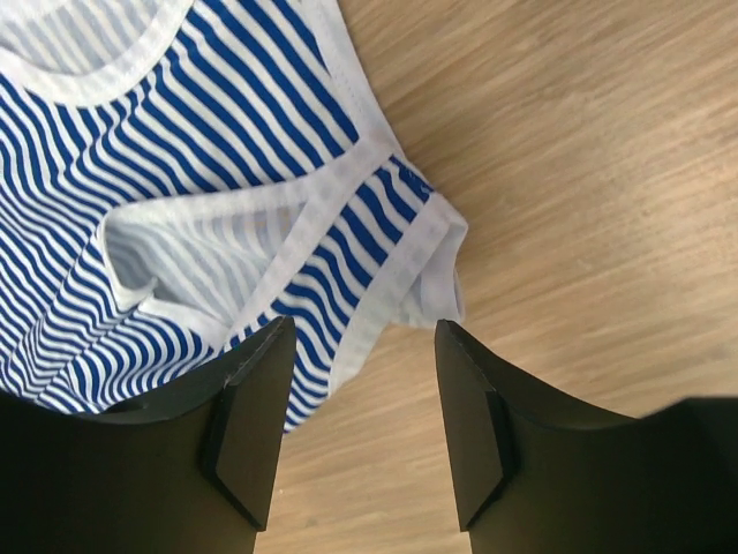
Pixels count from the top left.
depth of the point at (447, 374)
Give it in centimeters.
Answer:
roughly 12.9 cm
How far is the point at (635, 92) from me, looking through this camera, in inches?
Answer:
roughly 5.8 in
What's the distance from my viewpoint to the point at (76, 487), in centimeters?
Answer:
roughly 4.6 cm
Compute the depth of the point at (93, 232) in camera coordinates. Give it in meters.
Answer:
roughly 0.225 m
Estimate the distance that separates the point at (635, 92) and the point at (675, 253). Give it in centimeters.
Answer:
roughly 5.7 cm
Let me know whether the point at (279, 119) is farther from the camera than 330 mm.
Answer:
nope
